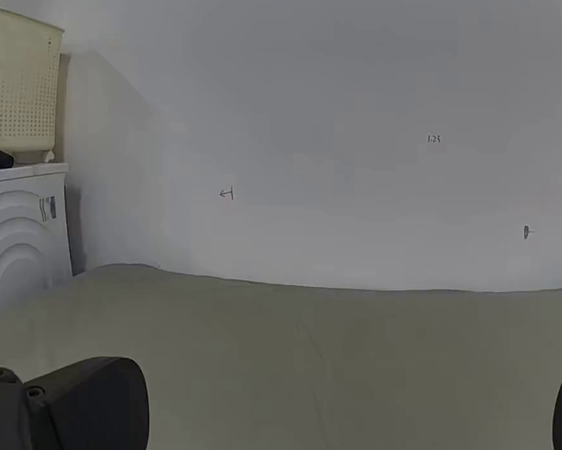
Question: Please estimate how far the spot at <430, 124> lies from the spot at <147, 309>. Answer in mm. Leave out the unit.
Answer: 953

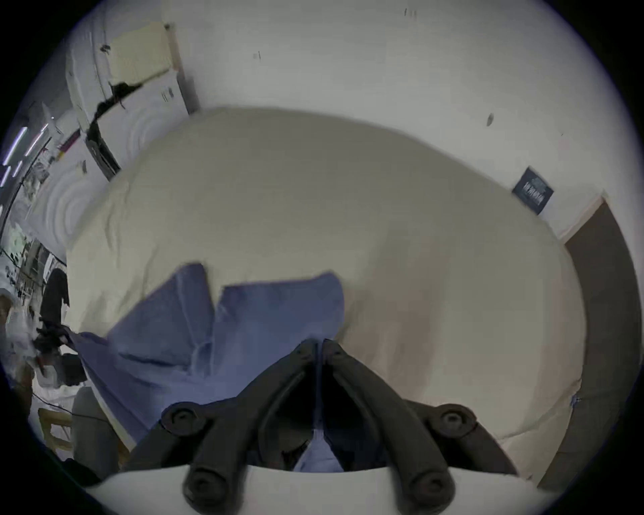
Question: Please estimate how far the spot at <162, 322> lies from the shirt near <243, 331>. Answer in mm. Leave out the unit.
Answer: 146

